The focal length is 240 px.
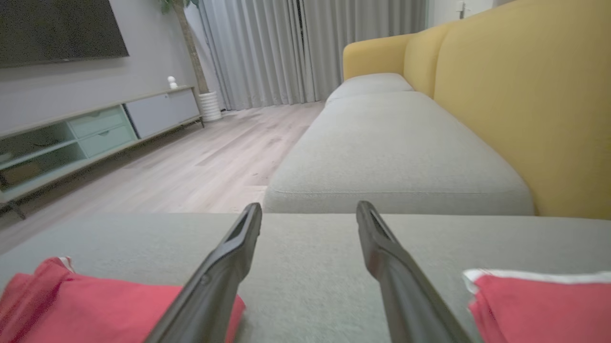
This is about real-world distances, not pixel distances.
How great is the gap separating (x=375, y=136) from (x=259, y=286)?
1.745 feet

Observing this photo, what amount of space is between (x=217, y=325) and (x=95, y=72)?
289.4 centimetres

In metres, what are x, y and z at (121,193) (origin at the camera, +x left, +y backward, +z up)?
(1.186, -1.486, -0.021)

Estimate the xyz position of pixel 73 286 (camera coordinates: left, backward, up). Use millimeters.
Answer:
(197, -190, -81)

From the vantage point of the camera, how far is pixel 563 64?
0.384 m

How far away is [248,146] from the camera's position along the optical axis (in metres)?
1.992

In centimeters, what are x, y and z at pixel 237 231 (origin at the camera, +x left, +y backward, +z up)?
(2.9, -9.8, -1.7)

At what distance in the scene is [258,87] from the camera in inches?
141.36

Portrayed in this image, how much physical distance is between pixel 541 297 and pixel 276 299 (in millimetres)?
206

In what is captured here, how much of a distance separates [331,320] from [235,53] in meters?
3.993

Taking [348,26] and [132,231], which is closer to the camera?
[132,231]

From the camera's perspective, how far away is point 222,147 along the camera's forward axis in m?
2.047

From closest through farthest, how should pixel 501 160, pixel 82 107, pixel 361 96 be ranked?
1. pixel 501 160
2. pixel 361 96
3. pixel 82 107

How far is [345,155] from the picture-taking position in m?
0.576

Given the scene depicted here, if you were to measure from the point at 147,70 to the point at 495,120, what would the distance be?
3134 millimetres

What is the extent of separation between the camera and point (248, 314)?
0.216 meters

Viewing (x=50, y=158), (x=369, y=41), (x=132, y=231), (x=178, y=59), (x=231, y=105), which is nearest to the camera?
(x=132, y=231)

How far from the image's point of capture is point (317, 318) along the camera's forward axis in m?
0.203

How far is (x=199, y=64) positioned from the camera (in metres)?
2.957

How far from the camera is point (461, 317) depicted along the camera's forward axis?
18.8 centimetres

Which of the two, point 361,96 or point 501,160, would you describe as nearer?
point 501,160

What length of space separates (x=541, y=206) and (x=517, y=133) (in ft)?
0.592

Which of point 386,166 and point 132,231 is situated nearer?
point 132,231
